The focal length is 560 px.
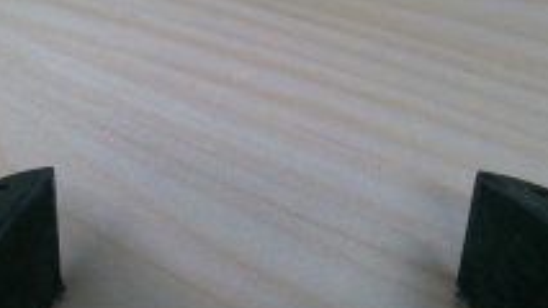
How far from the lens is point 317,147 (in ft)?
0.39

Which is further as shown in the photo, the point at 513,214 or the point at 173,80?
the point at 173,80

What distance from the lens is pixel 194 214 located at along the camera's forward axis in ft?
0.36

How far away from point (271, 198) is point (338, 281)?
0.067 ft

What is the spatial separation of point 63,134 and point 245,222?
0.04 m

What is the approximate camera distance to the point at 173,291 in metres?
0.10

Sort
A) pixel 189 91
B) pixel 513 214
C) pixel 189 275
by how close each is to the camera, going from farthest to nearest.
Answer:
pixel 189 91 → pixel 189 275 → pixel 513 214

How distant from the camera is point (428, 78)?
132 mm

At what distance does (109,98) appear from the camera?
0.394ft

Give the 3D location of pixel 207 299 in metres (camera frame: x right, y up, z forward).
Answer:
(-0.012, -0.026, 0.100)

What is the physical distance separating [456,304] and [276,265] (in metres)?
0.03

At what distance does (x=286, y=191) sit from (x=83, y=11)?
67mm

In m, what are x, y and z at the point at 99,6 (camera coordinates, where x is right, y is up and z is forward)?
(-0.043, 0.036, 0.134)

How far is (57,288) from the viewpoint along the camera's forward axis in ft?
0.32

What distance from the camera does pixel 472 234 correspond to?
3.52 inches

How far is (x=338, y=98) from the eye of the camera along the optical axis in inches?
4.98

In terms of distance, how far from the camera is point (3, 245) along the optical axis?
0.07 metres

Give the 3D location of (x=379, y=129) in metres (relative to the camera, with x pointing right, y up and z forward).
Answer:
(0.022, 0.005, 0.124)

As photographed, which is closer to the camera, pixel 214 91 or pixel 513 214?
pixel 513 214

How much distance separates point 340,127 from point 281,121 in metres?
0.01

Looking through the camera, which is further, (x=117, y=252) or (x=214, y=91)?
(x=214, y=91)

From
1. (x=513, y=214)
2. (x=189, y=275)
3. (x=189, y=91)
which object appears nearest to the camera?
(x=513, y=214)
